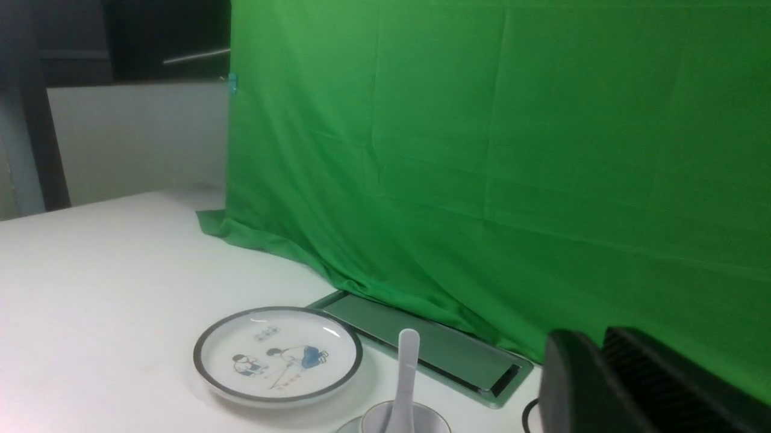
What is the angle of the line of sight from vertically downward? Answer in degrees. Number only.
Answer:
70
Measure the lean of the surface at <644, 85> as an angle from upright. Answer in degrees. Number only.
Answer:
1
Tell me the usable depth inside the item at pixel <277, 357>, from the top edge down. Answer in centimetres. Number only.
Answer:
2
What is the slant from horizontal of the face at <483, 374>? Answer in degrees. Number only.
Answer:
0
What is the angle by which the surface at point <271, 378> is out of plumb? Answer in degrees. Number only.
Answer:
89
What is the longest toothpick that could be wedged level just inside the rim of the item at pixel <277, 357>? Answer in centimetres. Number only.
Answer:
18
